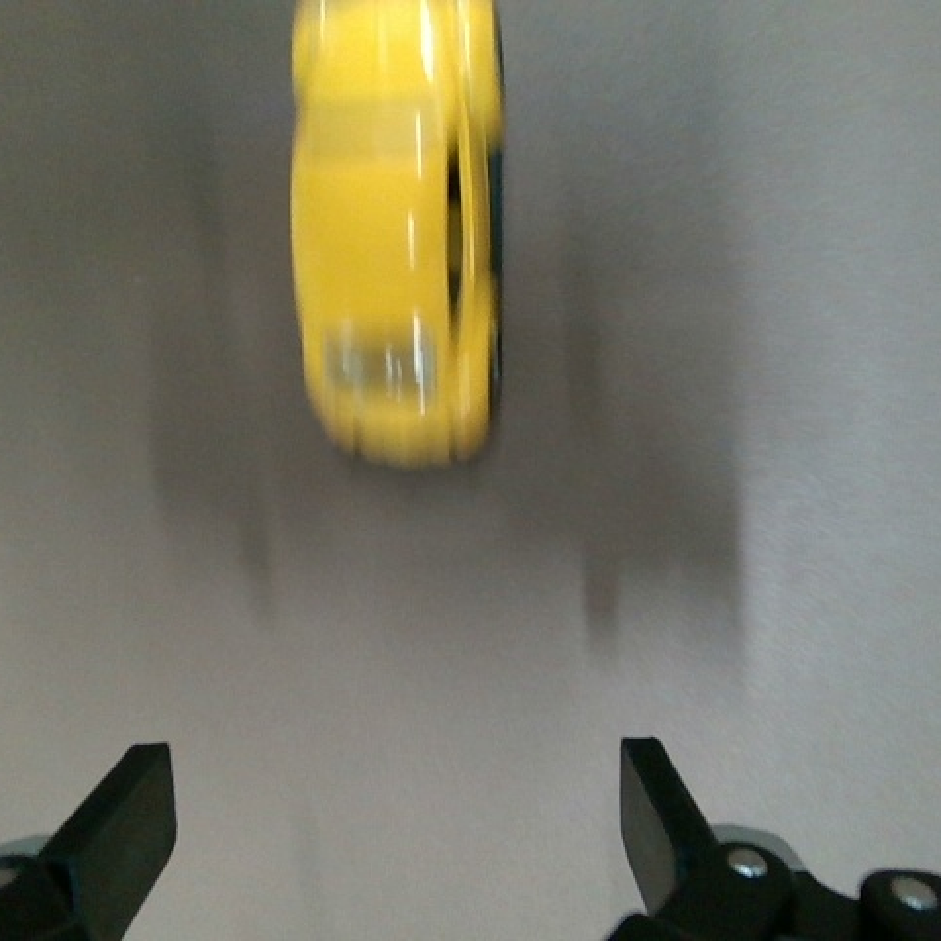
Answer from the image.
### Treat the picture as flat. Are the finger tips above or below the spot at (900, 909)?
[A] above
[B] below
A

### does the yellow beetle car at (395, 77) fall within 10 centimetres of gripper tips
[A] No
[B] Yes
A

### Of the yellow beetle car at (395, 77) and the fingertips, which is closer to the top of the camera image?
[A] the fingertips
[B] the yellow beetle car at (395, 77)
B

